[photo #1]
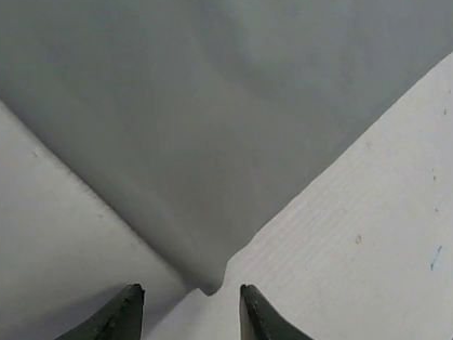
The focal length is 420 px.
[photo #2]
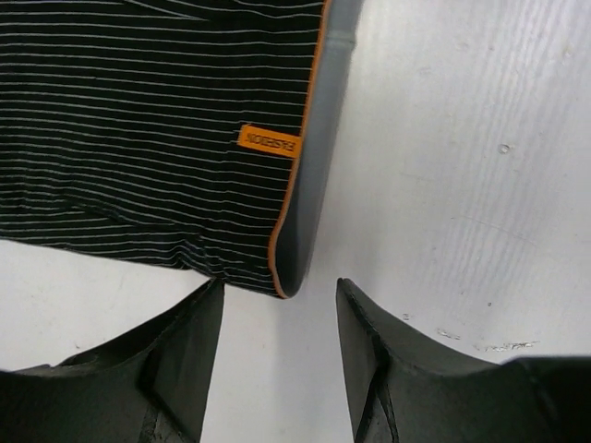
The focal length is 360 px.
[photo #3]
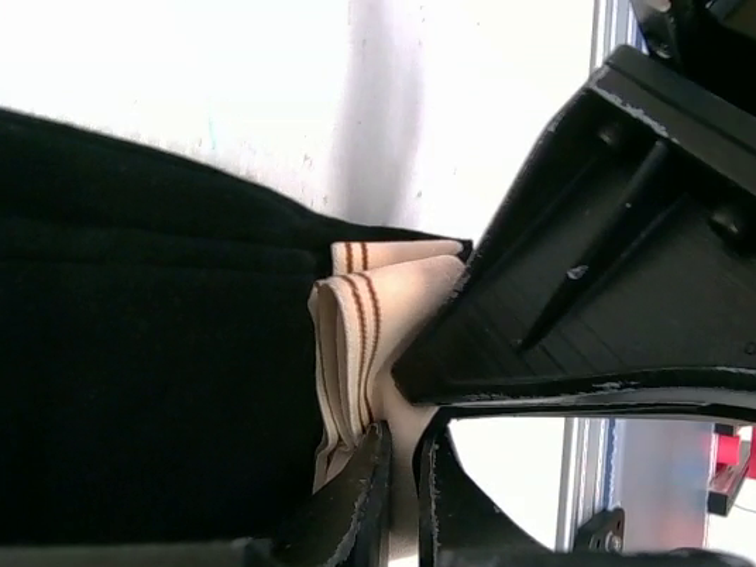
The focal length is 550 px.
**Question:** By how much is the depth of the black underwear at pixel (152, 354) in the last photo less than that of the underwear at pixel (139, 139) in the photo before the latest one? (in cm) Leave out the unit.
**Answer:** 8.1

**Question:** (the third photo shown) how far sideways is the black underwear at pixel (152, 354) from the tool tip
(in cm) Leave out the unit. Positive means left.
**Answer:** +4.9

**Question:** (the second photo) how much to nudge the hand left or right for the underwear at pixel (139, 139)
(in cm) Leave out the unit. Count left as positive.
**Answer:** +7.7

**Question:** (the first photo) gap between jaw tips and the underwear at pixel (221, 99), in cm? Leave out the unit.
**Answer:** 6.9

